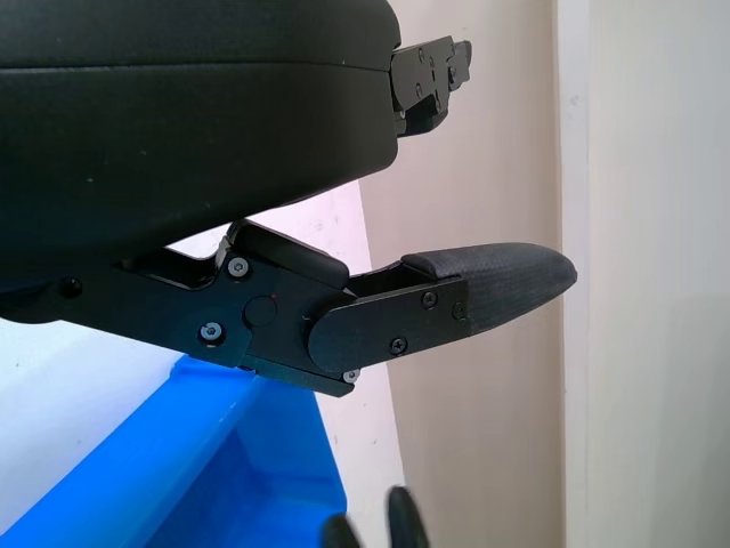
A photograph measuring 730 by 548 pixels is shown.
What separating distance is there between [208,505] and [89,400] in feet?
0.395

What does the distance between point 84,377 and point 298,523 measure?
18.6 centimetres

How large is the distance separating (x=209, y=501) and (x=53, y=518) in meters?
0.120

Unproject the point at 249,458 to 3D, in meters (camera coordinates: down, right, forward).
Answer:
(0.138, -0.084, 0.326)

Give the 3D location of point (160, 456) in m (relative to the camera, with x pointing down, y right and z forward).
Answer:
(0.088, -0.096, 0.209)

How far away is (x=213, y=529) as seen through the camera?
295 mm

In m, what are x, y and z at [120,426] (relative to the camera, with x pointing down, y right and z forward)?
(0.082, -0.129, 0.234)

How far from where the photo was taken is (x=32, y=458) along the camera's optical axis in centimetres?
19.2

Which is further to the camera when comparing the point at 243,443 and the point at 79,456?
the point at 243,443

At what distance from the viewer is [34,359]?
0.194m

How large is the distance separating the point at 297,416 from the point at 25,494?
147 mm

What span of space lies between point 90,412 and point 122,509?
57 mm

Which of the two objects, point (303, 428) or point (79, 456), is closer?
point (79, 456)

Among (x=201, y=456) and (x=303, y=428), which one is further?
(x=303, y=428)

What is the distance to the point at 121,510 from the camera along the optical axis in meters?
0.185

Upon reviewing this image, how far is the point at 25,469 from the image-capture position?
7.47 inches

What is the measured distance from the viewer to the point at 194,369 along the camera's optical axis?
26.8cm

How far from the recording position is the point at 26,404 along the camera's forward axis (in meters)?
0.191

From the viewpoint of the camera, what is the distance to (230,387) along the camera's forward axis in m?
0.245

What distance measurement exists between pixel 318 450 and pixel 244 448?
0.184ft

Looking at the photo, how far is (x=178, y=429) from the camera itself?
8.75 inches
